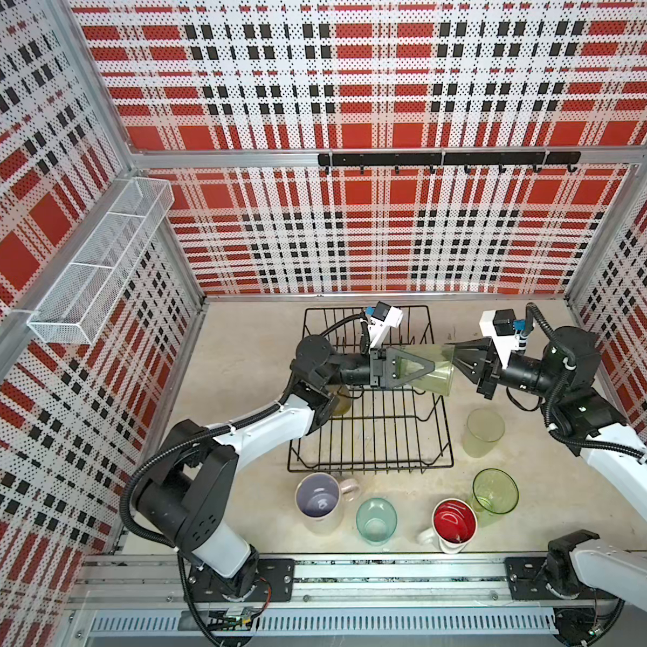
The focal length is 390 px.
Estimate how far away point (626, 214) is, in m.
1.005
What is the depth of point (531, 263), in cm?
119.9
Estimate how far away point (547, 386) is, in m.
0.607
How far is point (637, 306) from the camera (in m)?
0.982
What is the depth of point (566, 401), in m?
0.590
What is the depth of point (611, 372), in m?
1.086
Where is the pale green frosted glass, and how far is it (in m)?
(479, 439), 0.829 m
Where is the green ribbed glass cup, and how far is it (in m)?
(444, 356), 0.682 m
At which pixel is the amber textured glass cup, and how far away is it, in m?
(342, 406), 0.941 m
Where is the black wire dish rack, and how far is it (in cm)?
(405, 428), 92.9 cm
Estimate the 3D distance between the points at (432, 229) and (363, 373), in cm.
61.3
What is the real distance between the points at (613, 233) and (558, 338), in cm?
67.7
